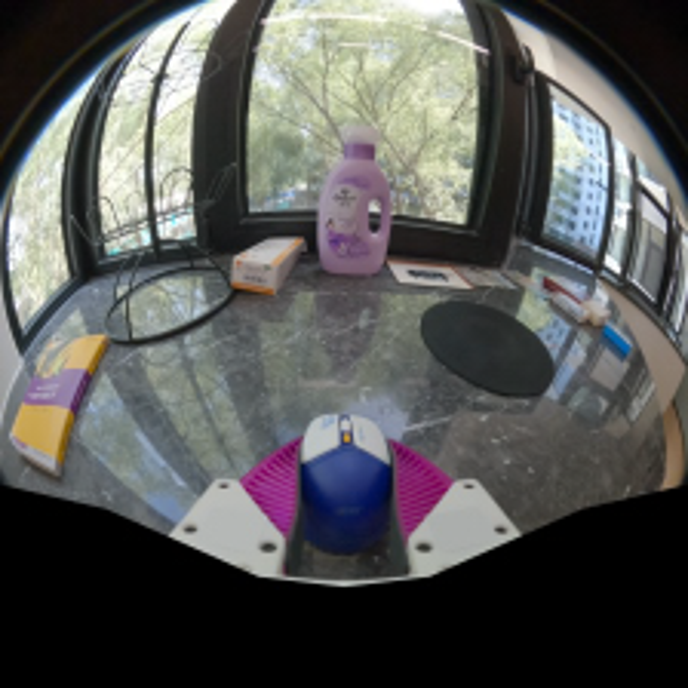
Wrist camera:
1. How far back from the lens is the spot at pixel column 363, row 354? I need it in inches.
The spot at pixel column 363, row 354 is at a depth of 11.8 in.
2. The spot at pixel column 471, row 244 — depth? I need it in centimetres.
From the lens, the spot at pixel column 471, row 244 is about 56.3 cm away.
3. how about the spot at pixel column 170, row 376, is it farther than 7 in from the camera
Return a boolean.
true
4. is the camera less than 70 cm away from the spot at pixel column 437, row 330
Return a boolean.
true
